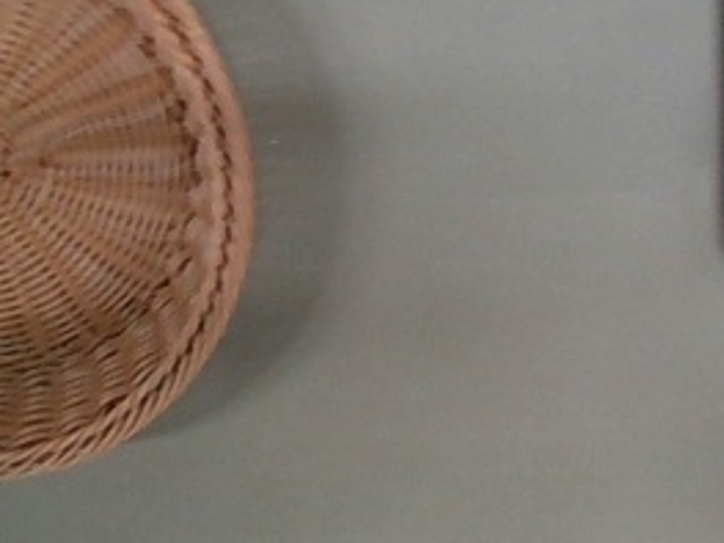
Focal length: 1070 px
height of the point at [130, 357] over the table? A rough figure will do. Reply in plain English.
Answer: It's 3 centimetres up.
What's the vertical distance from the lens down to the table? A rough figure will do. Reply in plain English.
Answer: It's 51 centimetres up.
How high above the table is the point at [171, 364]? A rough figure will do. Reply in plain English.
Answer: It's 6 centimetres up.
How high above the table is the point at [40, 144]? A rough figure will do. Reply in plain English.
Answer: Its height is 2 centimetres.
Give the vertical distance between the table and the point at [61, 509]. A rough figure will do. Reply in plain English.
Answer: Its height is 0 centimetres.
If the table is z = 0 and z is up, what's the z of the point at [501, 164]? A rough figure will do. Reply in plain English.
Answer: It's 0 centimetres up.
